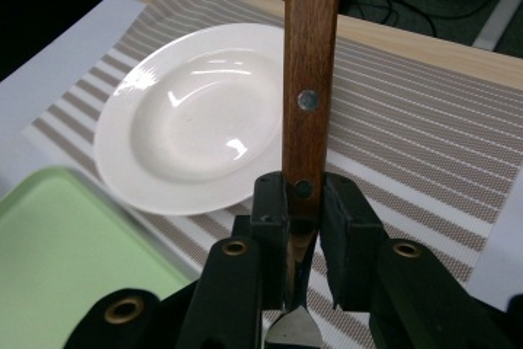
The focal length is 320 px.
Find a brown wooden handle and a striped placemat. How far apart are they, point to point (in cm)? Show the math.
Brown wooden handle: pixel (311, 15), depth ≈ 7.5 cm
Striped placemat: pixel (433, 128), depth ≈ 25.6 cm
Gap in the image plane ≈ 12.2 cm
Depth gap = 25.6 - 7.5 = 18.1 cm
Distance = √(gap in the image plane² + depth gap²) = √(12.2² + 18.1²) = 21.8 cm
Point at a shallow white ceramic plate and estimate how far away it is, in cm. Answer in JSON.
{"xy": [189, 134], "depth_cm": 29.9}
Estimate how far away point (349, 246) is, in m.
0.071
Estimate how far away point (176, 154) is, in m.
0.290
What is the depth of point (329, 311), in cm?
20.6
